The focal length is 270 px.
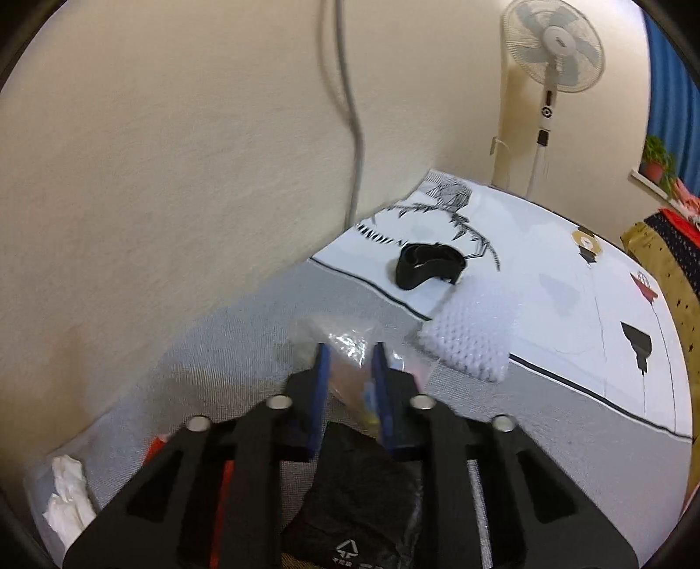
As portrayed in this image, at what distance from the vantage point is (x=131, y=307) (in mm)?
122

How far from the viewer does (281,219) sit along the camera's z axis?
0.20 meters

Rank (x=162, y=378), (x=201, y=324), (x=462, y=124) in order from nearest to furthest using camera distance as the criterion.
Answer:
(x=162, y=378)
(x=201, y=324)
(x=462, y=124)

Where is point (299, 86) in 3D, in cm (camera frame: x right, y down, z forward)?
(-3.7, -14.6, 15.3)

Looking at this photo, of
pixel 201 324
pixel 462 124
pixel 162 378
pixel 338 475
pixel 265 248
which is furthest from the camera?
pixel 462 124

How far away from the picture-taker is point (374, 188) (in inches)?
11.67

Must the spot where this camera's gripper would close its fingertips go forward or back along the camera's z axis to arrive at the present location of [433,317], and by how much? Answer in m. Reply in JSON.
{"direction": "forward", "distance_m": 0.061}

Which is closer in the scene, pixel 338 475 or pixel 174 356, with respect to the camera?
pixel 338 475

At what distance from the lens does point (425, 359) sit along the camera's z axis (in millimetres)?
166

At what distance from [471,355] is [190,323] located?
19.7 centimetres

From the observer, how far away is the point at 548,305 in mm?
203

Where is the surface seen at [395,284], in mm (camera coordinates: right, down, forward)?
(37, -3, 219)

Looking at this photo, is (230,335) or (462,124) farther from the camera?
(462,124)

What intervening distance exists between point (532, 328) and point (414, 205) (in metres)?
0.22

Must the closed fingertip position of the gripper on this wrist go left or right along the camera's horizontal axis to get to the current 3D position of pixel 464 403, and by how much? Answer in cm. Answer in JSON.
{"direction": "right", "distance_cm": 6.8}

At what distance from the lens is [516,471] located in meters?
0.04

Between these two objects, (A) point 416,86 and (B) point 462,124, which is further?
(B) point 462,124

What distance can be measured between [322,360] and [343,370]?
0.02m

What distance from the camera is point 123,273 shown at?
112 millimetres

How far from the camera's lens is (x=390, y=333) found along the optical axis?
182mm

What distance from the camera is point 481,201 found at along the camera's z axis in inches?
14.03

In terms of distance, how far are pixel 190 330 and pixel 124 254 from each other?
0.08 metres

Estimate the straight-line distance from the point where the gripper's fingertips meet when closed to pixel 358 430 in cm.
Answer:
4.0

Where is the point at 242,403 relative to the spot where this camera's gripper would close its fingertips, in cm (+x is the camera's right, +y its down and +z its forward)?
(-6.3, 3.0, 0.7)

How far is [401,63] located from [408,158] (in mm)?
137

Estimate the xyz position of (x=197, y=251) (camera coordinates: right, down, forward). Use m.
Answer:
(-0.098, -0.023, 0.152)

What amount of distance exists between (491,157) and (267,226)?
114.0 centimetres
